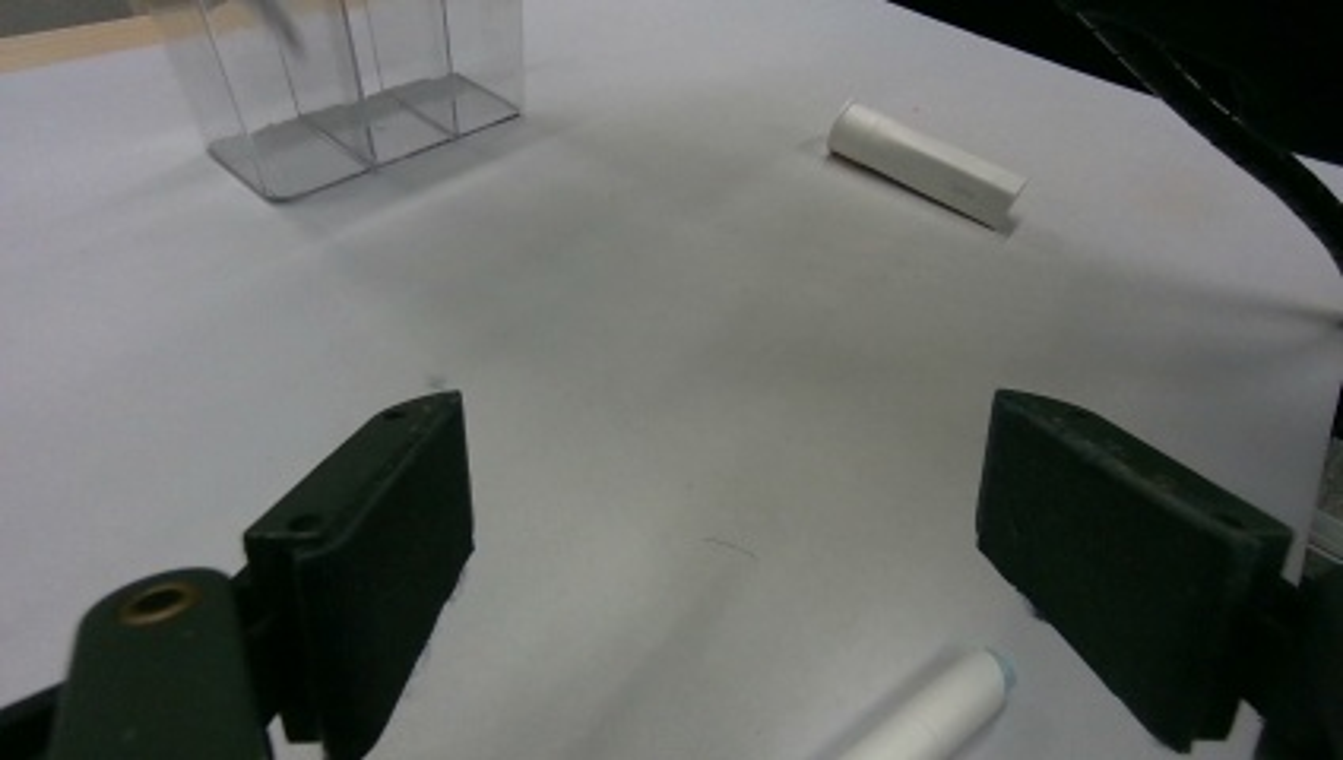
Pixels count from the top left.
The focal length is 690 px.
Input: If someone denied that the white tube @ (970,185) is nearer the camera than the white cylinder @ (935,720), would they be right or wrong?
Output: right
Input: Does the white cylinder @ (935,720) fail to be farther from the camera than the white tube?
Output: yes
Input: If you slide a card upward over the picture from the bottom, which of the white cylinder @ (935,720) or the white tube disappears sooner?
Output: the white cylinder
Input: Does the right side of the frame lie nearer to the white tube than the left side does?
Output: yes
